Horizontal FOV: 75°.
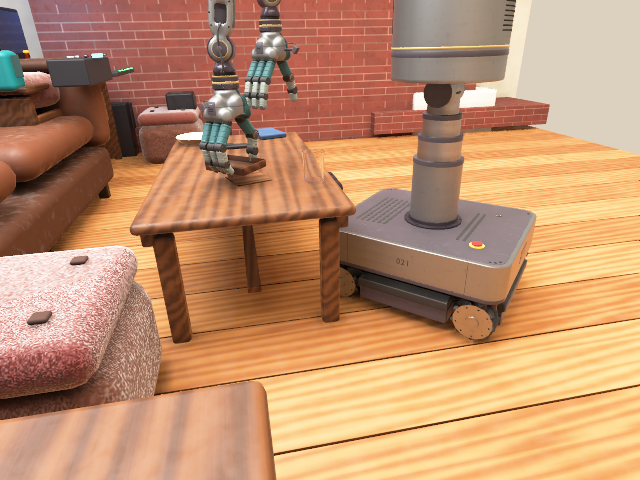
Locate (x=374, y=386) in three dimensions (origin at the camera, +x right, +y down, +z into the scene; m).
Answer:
(0.152, 0.409, 1.174)

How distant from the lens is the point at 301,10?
3.655 meters

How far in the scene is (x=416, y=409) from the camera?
1.097m

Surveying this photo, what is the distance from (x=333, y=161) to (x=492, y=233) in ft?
7.079

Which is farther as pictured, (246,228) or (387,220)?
(246,228)

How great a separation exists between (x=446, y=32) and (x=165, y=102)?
3.188 meters

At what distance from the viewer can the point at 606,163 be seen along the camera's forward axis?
3.202 metres

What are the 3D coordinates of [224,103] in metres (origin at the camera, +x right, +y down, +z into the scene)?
(-0.293, -0.419, 1.290)

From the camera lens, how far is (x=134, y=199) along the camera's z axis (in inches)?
105.08

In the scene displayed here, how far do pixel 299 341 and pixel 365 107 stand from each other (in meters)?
3.239

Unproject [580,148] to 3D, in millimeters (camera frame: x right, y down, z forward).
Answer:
(2266, -796, 3655)

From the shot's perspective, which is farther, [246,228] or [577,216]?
[577,216]

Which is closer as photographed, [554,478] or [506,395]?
[554,478]

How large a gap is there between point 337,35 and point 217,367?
3410 mm

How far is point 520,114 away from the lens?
4.340m

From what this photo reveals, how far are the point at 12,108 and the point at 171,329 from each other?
1599 millimetres

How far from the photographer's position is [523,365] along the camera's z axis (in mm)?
1237

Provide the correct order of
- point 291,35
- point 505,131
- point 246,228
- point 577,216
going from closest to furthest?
1. point 246,228
2. point 577,216
3. point 291,35
4. point 505,131

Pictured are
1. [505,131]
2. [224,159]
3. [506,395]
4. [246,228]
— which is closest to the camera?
[506,395]

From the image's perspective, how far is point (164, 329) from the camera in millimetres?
1431

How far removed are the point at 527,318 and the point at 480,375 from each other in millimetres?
369

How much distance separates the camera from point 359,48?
3878 mm

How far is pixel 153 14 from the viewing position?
345.3 centimetres
